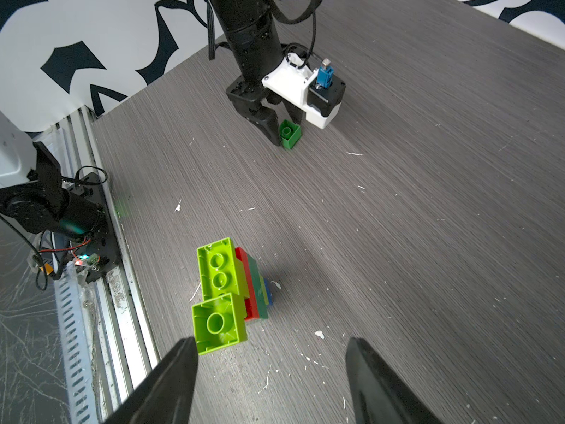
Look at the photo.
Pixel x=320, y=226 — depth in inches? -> 13.0 inches
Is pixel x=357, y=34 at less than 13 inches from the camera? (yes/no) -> no
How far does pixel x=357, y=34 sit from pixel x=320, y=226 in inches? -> 14.9 inches
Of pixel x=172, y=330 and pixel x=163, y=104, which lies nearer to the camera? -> pixel x=172, y=330
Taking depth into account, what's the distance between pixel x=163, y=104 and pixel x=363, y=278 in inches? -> 19.8 inches
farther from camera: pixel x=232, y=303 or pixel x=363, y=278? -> pixel x=363, y=278
